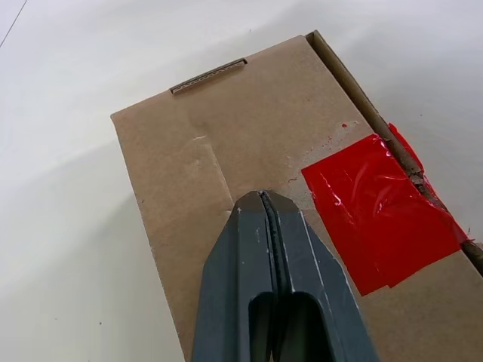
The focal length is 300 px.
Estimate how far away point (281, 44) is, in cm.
12.6
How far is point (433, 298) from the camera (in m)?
0.082
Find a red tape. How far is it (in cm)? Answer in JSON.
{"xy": [381, 212], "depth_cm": 9.3}
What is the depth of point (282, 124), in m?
0.110
